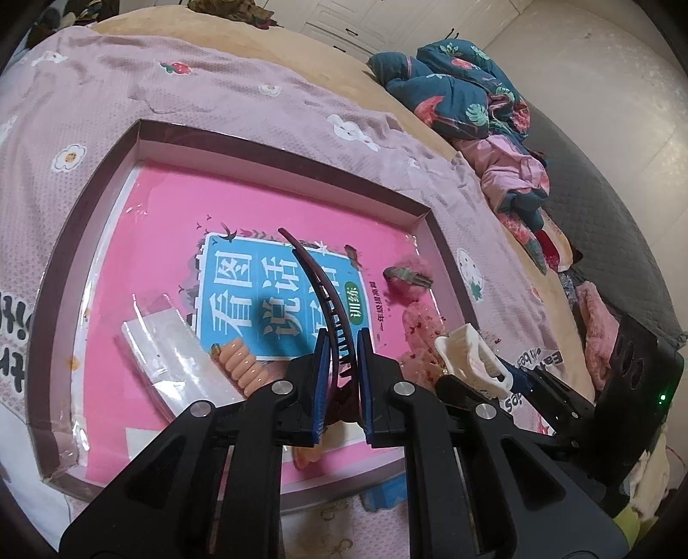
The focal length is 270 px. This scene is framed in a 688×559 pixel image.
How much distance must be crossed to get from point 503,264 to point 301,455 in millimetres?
460

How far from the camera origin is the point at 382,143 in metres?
0.408

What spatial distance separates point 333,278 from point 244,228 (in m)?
0.077

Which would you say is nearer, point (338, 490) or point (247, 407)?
point (247, 407)

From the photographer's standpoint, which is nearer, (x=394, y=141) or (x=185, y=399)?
(x=185, y=399)

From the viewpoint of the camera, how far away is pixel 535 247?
705 mm

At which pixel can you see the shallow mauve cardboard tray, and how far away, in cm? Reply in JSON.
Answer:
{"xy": [274, 153], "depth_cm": 19.3}

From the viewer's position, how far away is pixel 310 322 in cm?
17.2

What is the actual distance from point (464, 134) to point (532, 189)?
0.362 metres

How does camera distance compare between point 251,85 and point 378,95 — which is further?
point 378,95

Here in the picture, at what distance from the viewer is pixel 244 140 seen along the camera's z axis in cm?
17.6

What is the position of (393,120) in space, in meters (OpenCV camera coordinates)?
(0.099, -0.307, 0.458)

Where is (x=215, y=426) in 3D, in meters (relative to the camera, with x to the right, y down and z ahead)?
(-0.037, 0.044, 0.061)

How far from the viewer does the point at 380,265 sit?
243 millimetres

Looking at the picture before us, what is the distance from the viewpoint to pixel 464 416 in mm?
67

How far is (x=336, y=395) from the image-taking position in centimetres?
11.0

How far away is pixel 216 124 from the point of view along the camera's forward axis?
20.8 centimetres

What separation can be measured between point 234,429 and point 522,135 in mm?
1460
